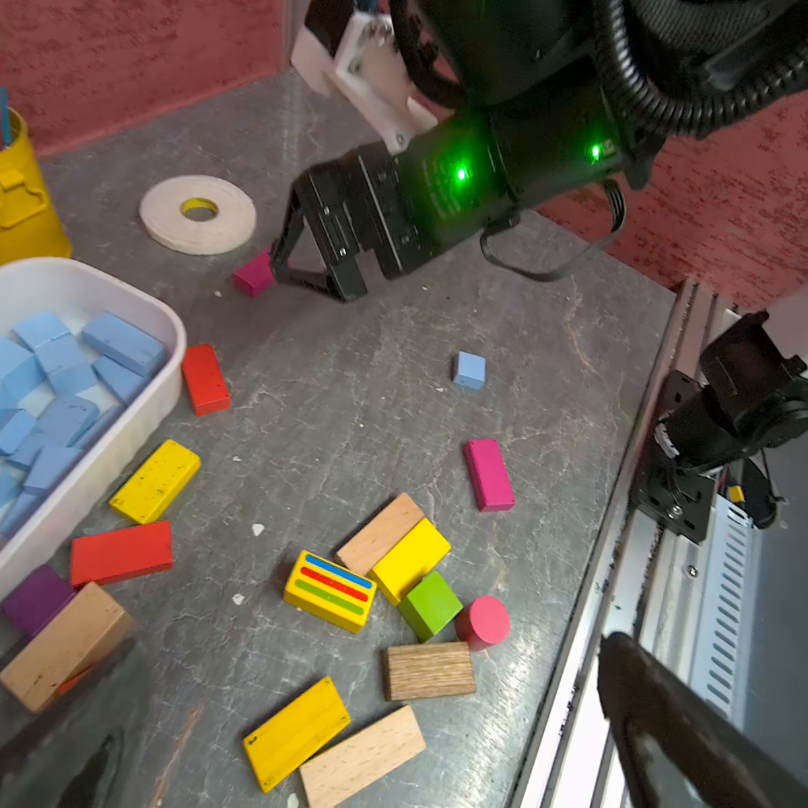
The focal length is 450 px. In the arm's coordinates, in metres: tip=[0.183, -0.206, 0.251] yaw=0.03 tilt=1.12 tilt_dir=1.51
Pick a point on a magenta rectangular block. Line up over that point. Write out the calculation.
Magenta rectangular block: at (254, 274)
Going straight down, the gripper lands at: (303, 726)
Gap right in the picture ≈ -0.085 m
Gap up in the picture ≈ 0.366 m
Picture right, in the arm's axes = (cos(yaw), sin(yaw)) = (cos(0.03), sin(0.03)) = (1.000, 0.030)
Picture up, in the arm's axes = (-sin(yaw), cos(yaw)) = (-0.030, 1.000)
Move = gap right × picture right + gap up × picture up = -0.085 × (1.000, 0.030) + 0.366 × (-0.030, 1.000) = (-0.096, 0.363) m
Goal = tip + move = (0.183, -0.206) + (-0.096, 0.363) = (0.087, 0.157) m
Distance to move = √((-0.096)² + 0.363²) = 0.375 m
Lined up before the move (within 0.02 m)? 0.375 ≥ 0.02, so no
